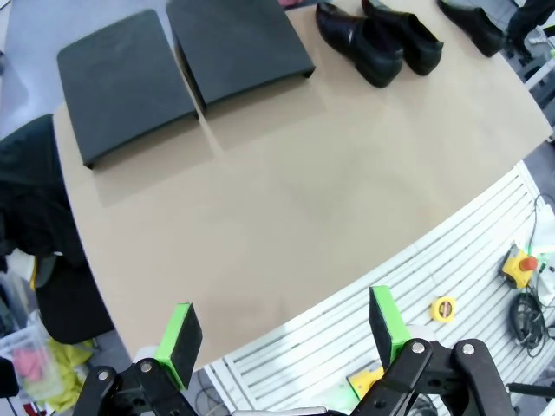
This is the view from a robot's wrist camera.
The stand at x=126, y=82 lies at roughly 46.8 cm from the camera.
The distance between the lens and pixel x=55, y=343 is 108.9 cm.
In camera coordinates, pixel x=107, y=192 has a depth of 50.6 cm.
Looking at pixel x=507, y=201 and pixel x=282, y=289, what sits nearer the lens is pixel x=282, y=289.
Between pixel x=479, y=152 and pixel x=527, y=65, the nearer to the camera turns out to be pixel x=479, y=152.
